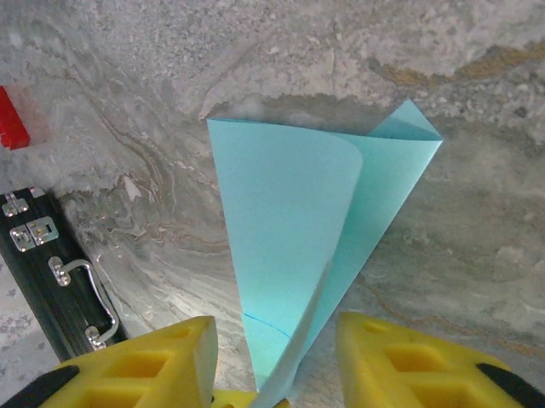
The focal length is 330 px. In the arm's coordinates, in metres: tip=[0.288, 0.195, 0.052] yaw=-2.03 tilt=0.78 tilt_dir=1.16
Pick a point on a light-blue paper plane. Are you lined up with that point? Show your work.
Light-blue paper plane: pixel (312, 197)
Going straight down, the gripper lands at: (348, 270)
Offset right in the picture: about -0.016 m
Offset up in the picture: about 0.025 m
Picture right, in the arm's axes = (cos(yaw), sin(yaw)) = (cos(-2.03), sin(-2.03)) = (-0.443, -0.896)
Picture up, in the arm's axes = (-sin(yaw), cos(yaw)) = (0.896, -0.443)
Move = offset right * picture right + offset up * picture up = -0.016 * (-0.443, -0.896) + 0.025 * (0.896, -0.443) = (0.029, 0.003) m
Target = tip + move = (0.288, 0.195) + (0.029, 0.003) = (0.317, 0.198) m
Distance to move = sqrt(0.029^2 + 0.003^2) = 0.029 m
Lined up (within 0.02 m)? 0.029 >= 0.02, so no
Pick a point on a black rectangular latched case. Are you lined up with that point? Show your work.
Black rectangular latched case: pixel (55, 276)
Going straight down, the gripper lands at: (348, 270)
Offset right in the picture: about -0.345 m
Offset up in the picture: about -0.168 m
Picture right, in the arm's axes = (cos(yaw), sin(yaw)) = (cos(-2.03), sin(-2.03)) = (-0.443, -0.896)
Picture up, in the arm's axes = (-sin(yaw), cos(yaw)) = (0.896, -0.443)
Move = offset right * picture right + offset up * picture up = -0.345 * (-0.443, -0.896) + (-0.168) * (0.896, -0.443) = (0.002, 0.384) m
Target = tip + move = (0.288, 0.195) + (0.002, 0.384) = (0.290, 0.579) m
Distance to move = sqrt(0.002^2 + 0.384^2) = 0.384 m
Lined up (within 0.02 m)? 0.384 >= 0.02, so no
